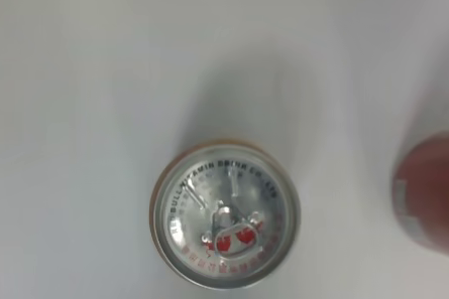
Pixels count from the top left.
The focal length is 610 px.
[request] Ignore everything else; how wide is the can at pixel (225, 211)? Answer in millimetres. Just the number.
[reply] 59
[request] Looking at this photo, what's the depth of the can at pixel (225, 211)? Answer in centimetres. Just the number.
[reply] 24.2
